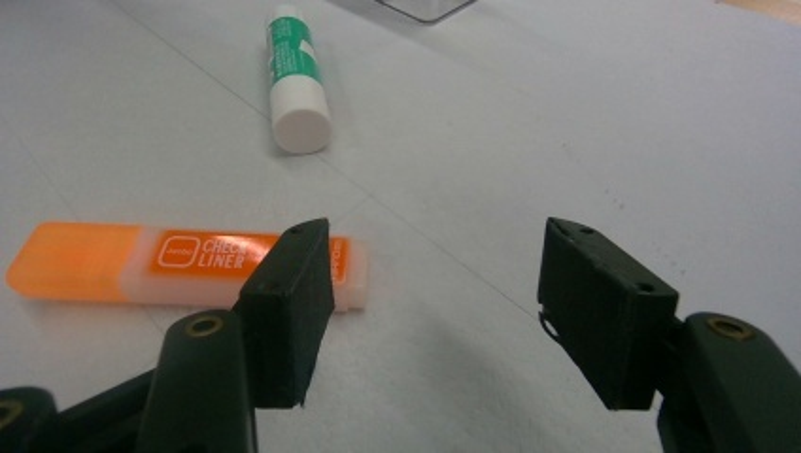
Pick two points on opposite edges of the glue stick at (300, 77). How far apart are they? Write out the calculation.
Real size ≈ 2.1 cm
Edge pixels: (273, 82), (318, 75)
Apparent size = √((318 - 273)² + (82 - 75)²) = 46 px
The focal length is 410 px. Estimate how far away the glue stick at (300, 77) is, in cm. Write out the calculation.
Distance = focal length × real size / apparent size = 410 × 2.1 / 46 = 18.7 cm
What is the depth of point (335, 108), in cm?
21.1
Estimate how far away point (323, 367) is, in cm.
13.3
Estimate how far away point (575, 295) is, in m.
0.082
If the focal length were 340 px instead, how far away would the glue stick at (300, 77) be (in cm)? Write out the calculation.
Distance = focal length × real size / apparent size = 340 × 2.1 / 46 = 15.5 cm
